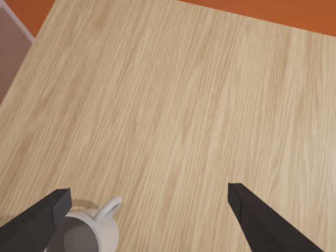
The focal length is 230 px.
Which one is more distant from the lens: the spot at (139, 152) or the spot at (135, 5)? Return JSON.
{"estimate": "spot at (135, 5)"}
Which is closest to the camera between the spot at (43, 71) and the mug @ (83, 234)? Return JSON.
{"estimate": "mug @ (83, 234)"}
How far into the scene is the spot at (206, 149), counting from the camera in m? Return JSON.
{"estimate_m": 0.390}
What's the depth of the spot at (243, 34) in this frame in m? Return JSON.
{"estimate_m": 0.460}
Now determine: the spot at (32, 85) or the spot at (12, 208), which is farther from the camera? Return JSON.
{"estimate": "spot at (32, 85)"}
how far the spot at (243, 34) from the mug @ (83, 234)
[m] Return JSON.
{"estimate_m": 0.464}
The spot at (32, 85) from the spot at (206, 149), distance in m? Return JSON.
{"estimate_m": 0.338}
